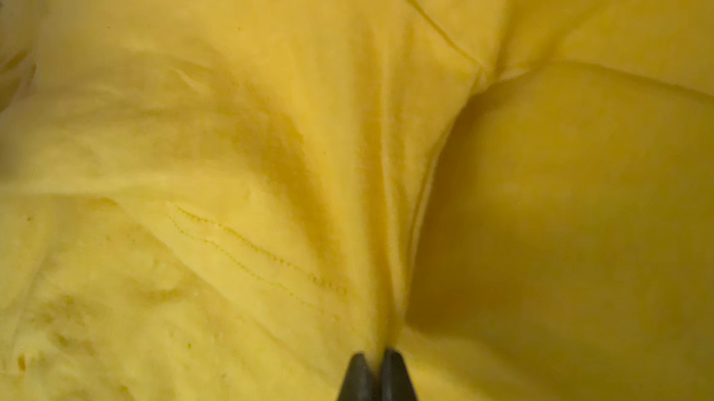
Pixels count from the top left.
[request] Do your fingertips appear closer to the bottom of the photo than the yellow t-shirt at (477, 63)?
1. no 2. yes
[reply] 2. yes
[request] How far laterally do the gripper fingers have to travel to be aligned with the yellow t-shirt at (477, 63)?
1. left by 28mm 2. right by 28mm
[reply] 2. right by 28mm
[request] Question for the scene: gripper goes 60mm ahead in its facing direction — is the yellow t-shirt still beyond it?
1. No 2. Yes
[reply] 1. No
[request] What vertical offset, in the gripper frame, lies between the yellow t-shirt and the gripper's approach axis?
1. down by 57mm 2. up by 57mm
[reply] 2. up by 57mm
